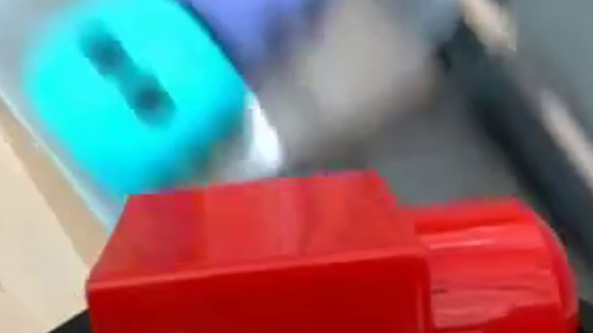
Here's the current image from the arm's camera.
1. Tell me how wide the teal die is. Give it in mm. Number only.
80
